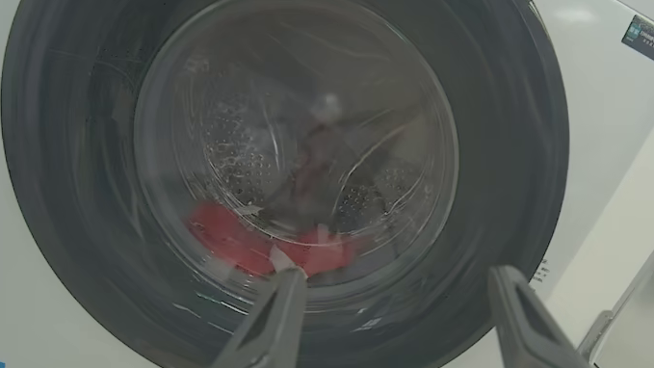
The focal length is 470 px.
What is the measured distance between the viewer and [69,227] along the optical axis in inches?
15.62

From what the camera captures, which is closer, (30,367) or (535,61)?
(535,61)

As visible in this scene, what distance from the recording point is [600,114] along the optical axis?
38.6 centimetres

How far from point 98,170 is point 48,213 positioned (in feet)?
0.162

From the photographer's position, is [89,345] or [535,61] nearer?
[535,61]

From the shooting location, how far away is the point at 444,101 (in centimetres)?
39.8

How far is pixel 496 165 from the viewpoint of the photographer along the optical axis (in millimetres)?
385

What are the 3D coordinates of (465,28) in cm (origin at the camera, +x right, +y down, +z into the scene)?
(10.7, -11.9, 36.1)

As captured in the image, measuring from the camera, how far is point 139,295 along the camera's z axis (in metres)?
0.417

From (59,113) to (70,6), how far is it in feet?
0.249

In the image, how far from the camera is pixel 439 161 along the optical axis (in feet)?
1.370

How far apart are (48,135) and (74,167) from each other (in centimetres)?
2.9

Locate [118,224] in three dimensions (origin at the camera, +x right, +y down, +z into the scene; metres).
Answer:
(-0.170, 0.035, 0.411)

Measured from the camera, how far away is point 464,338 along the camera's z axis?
40.5cm

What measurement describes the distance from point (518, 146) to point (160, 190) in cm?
31.5

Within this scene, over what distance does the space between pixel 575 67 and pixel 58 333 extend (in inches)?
21.17

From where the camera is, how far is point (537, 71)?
0.352m

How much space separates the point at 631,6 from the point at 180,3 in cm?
35.3

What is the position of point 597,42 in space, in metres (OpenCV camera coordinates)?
(0.221, -0.116, 0.367)

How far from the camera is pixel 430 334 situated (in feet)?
1.354
